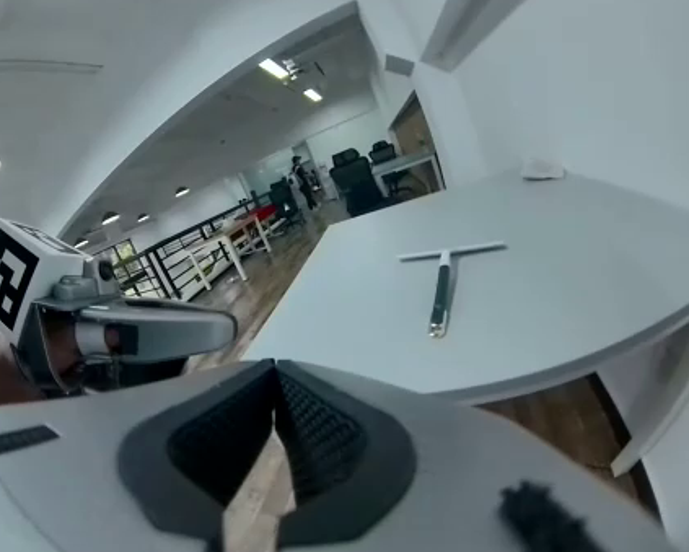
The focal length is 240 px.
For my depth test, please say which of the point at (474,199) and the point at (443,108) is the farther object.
point at (443,108)
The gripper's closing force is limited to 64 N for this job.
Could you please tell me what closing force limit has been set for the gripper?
64 N
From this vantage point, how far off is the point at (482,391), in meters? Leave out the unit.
0.29
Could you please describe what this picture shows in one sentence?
A wide-angle view from a gripper shows a T-shaped squeegee with a dark handle lying on a white table, with an open office area in the background.
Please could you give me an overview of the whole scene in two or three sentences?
A gripper with dark textured jaws is in the foreground, facing a white table with a squeegee on it and a small white item near the wall. Another device with a black-and-white marker is at the left edge. Beyond the table is a room with a wooden floor, black office chairs, desks, a dark railing and a person standing in the distance.
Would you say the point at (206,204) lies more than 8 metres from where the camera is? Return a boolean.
false
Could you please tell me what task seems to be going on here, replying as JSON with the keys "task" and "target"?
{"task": "probably approaching a tool on the table to pick it up", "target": "T-shaped squeegee"}
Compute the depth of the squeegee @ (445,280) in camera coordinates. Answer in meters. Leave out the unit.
0.45
